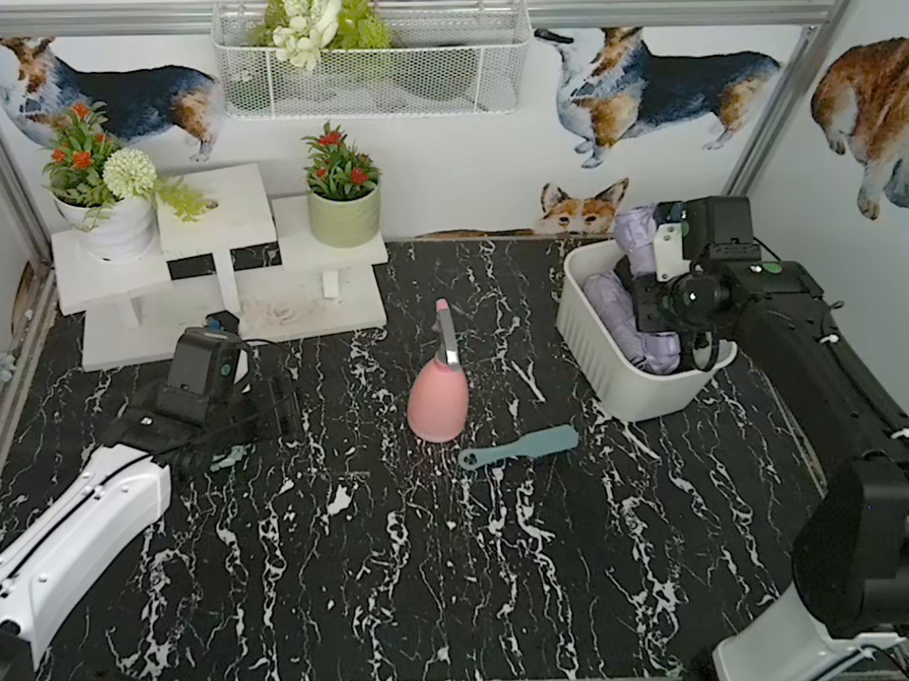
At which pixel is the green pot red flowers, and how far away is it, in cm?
(343, 184), 92.6 cm
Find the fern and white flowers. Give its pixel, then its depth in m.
(316, 12), 0.805 m
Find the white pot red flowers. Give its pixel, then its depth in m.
(109, 195), 0.898 m
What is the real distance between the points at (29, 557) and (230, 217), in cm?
55.2
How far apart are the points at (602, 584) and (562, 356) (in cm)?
34.2
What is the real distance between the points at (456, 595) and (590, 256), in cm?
51.4
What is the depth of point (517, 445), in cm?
98.4
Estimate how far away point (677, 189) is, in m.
1.226
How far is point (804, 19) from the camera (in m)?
0.960
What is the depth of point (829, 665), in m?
0.556
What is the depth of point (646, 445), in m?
0.986
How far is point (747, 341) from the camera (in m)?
0.615
